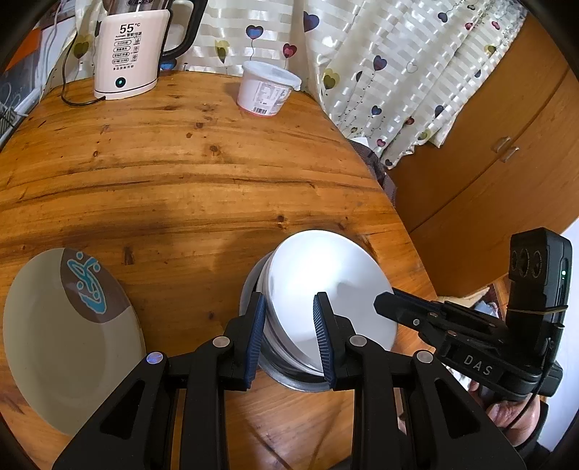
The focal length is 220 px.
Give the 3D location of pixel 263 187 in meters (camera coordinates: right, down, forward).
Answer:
(-0.032, -0.072, 0.280)

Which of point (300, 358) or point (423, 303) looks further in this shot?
point (423, 303)

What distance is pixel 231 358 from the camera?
0.073 meters

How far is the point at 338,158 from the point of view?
40.7 cm

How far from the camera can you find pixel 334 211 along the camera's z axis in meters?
0.314

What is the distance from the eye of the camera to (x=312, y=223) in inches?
11.11

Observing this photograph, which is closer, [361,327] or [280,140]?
[361,327]

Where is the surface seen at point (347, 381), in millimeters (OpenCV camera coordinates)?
(21, 49, 66)

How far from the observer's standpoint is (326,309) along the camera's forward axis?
102 millimetres

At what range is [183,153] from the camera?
25.3 centimetres

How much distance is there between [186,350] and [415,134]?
1.025 m

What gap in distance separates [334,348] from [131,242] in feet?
0.648

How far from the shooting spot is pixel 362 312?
159mm

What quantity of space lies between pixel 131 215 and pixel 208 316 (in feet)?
0.425

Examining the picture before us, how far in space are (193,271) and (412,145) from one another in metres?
1.006

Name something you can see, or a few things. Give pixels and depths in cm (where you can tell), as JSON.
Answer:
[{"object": "white plastic tub", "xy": [265, 88], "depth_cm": 32.0}, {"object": "steel bowl", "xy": [297, 379], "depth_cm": 13.4}, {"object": "wooden cabinet", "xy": [506, 144]}, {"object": "white kettle", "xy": [126, 54]}, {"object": "round wooden table", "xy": [181, 162], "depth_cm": 24.5}]

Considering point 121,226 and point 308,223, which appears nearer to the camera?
point 121,226

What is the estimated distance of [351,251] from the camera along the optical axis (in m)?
0.179
